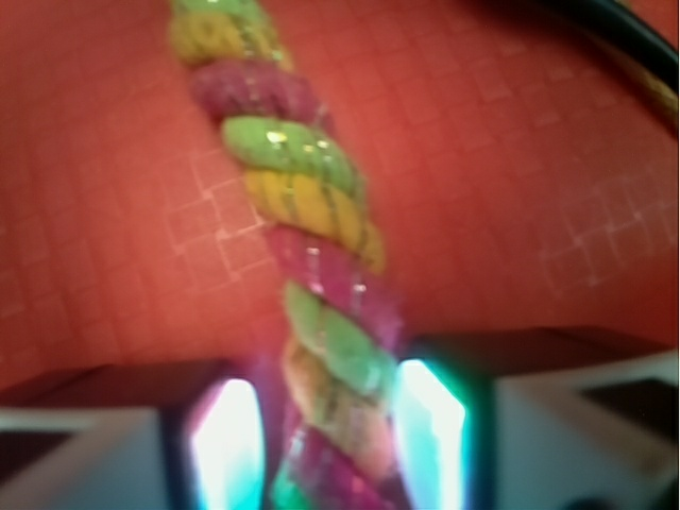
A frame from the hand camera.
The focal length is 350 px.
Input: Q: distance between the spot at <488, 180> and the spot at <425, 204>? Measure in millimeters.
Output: 14 mm
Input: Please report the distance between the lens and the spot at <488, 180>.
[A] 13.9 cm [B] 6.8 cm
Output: [B]
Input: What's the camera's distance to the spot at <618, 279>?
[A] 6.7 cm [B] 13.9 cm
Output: [A]
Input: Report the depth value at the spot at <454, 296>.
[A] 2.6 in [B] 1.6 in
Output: [A]
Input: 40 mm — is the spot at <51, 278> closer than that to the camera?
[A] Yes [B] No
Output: [B]
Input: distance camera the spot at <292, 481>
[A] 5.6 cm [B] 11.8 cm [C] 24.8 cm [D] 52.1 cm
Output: [A]
